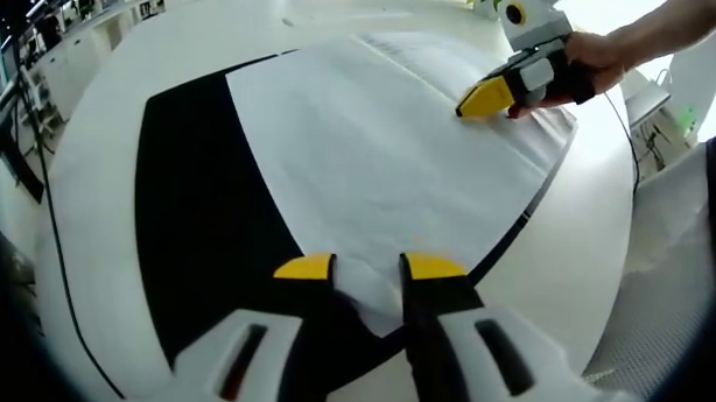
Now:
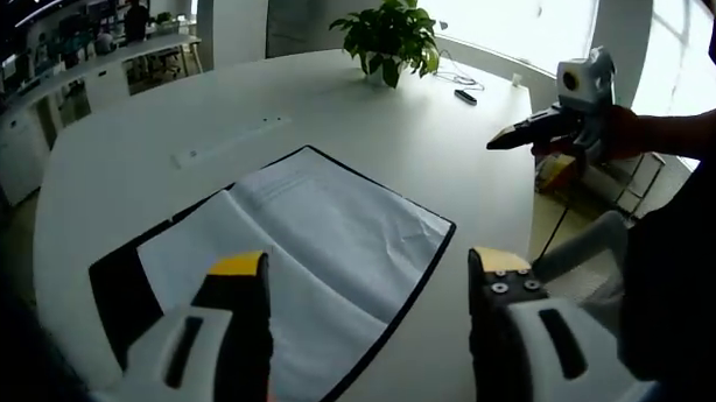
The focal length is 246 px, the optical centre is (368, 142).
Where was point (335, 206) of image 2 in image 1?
[471, 69]
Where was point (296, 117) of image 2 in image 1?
[414, 13]
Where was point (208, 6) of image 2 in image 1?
out of view
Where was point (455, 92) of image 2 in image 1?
hidden
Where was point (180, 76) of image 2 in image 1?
hidden
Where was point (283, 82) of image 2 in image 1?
out of view
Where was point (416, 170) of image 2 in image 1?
hidden
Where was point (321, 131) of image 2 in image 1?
[441, 26]
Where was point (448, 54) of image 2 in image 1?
hidden
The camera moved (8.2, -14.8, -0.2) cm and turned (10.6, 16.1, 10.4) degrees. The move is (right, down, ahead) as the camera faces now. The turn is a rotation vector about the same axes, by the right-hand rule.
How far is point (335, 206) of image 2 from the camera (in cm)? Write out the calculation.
In image 1: (471, 69)
Lens distortion: too large to triangulate
Estimated depth ≈ 34.3 cm
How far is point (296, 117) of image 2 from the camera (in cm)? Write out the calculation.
In image 1: (414, 13)
Lens distortion: too large to triangulate
Estimated depth ≈ 58.6 cm
